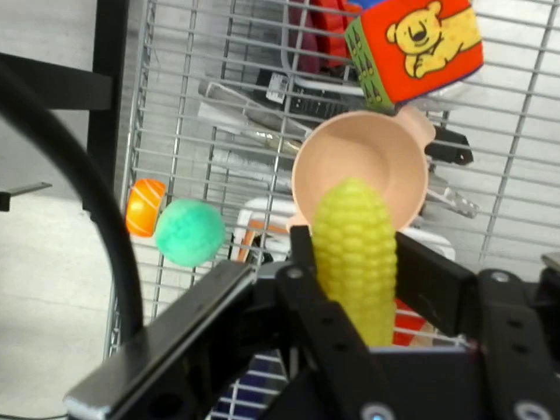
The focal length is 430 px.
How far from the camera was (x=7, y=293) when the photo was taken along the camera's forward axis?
47.60 inches

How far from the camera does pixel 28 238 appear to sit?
3.858 ft

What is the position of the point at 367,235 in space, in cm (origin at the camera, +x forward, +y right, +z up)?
(15.0, 3.0, -0.9)

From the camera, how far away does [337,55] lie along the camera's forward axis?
0.781 metres

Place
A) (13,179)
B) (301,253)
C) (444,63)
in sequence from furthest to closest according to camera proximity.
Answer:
(13,179) > (444,63) > (301,253)

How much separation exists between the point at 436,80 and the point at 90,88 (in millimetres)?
770

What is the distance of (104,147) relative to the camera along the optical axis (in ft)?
3.467

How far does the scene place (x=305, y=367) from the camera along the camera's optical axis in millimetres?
92

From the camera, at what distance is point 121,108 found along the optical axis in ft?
3.582

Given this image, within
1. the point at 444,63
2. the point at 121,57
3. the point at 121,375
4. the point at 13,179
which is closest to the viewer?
the point at 121,375

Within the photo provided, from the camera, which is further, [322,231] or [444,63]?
[444,63]

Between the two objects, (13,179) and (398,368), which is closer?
(398,368)

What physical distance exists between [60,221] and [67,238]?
0.051m

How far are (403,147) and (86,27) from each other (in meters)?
0.963

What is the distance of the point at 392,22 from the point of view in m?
0.326

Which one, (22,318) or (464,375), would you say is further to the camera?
(22,318)

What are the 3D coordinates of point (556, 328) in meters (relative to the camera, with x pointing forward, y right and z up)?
(0.115, 0.074, -0.032)

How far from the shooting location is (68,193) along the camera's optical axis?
114.7cm

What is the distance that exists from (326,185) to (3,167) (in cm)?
106.1

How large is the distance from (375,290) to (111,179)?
1.036m

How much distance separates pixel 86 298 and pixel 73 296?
3.7cm

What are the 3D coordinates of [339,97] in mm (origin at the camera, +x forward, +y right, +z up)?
(887, 123, 234)

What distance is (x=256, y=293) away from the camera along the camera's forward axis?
0.125 metres
